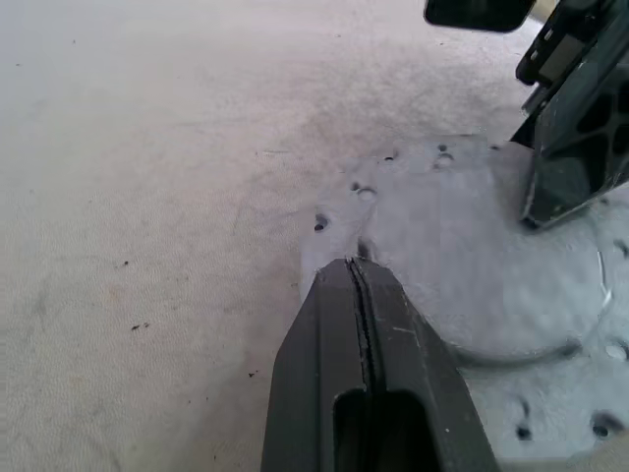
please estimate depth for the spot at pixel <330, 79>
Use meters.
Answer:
0.235 meters
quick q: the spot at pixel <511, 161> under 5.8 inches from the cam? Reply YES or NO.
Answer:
YES
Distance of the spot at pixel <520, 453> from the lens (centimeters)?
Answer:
8.0 centimeters
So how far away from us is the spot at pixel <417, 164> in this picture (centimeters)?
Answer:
12.6 centimeters
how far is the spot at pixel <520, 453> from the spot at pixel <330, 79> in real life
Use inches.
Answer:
8.4 inches
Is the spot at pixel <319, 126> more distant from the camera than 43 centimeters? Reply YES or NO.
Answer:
NO
